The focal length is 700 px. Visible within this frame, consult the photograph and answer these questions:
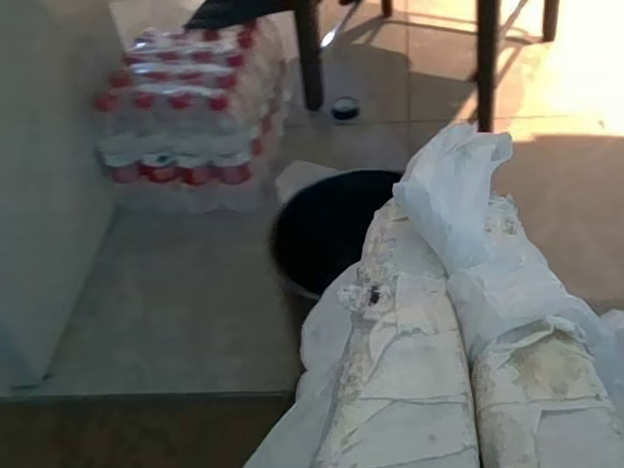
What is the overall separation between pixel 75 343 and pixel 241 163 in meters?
0.37

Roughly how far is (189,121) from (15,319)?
1.254ft

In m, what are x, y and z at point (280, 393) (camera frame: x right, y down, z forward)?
(-0.040, 0.215, 0.946)

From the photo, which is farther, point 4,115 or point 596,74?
point 596,74

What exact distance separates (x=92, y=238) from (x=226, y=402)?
1.275 ft

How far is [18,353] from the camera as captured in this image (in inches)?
37.78

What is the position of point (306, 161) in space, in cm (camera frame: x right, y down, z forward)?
(-0.7, -13.2, 130.1)

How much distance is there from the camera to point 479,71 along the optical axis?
3.871 ft

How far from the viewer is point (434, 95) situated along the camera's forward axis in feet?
4.64

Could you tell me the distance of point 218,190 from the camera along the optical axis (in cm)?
118.7

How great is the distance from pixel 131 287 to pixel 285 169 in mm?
346

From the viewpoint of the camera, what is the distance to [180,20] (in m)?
1.77

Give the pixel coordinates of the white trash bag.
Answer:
(453, 180)

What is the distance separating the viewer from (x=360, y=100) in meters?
1.43

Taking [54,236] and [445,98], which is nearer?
[54,236]

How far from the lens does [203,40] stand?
1.24 m

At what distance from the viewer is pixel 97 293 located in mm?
1122

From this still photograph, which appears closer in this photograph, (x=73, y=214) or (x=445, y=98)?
(x=73, y=214)
